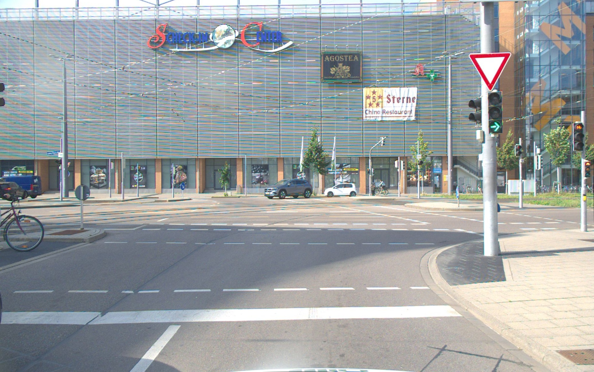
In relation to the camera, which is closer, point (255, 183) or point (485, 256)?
point (485, 256)

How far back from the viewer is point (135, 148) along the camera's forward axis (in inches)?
2566

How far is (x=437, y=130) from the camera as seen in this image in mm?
64343

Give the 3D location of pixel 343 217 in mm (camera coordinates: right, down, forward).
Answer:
(1627, 1267, 19525)

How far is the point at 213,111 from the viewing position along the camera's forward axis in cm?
6499

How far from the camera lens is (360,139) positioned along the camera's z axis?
2539 inches

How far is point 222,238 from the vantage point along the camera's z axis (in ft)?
42.3

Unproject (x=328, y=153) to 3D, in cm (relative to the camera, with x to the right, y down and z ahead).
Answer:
(300, -314, 5590)

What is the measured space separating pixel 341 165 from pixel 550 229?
49989mm

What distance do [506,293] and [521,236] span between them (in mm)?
7272

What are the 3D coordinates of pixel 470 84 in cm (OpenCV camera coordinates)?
(2244, -1245, 6636)

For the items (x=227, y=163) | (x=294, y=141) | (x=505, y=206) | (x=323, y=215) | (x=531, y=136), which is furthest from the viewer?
(x=531, y=136)

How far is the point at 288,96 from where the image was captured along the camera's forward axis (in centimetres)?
6476

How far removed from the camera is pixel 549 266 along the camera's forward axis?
8.47 m

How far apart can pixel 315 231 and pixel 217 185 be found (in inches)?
2137

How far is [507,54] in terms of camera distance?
1014 cm

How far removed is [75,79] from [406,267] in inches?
2825

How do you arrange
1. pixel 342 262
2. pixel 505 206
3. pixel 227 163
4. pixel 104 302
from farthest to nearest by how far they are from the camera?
1. pixel 227 163
2. pixel 505 206
3. pixel 342 262
4. pixel 104 302

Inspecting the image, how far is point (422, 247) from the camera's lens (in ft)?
39.3

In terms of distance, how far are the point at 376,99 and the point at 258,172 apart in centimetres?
1770

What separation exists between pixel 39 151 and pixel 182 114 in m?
19.6

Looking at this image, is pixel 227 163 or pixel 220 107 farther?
pixel 220 107

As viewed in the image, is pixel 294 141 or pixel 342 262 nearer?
pixel 342 262
